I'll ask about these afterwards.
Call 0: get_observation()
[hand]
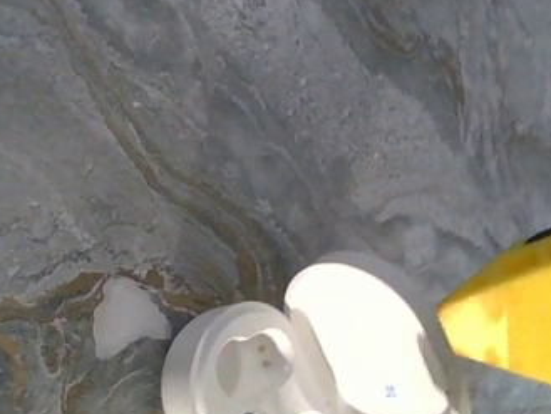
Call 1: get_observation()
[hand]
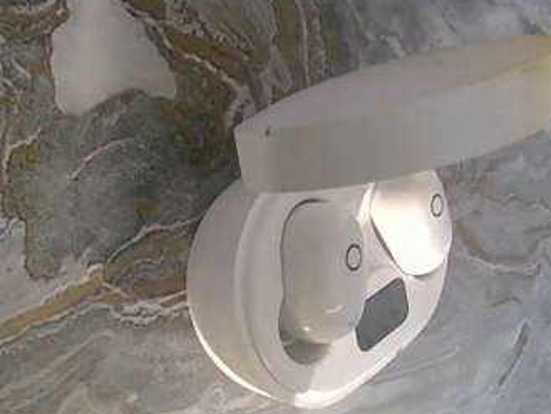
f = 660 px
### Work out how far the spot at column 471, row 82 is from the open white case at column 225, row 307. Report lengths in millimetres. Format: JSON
{"answer_mm": 45}

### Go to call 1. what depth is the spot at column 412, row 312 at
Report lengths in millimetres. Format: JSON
{"answer_mm": 122}

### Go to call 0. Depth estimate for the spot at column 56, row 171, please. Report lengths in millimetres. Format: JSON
{"answer_mm": 147}

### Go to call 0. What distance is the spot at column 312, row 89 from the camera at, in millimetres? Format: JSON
{"answer_mm": 221}

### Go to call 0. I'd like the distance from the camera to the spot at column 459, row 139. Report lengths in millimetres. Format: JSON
{"answer_mm": 290}

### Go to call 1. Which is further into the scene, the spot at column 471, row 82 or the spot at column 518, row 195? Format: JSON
{"answer": "spot at column 518, row 195"}

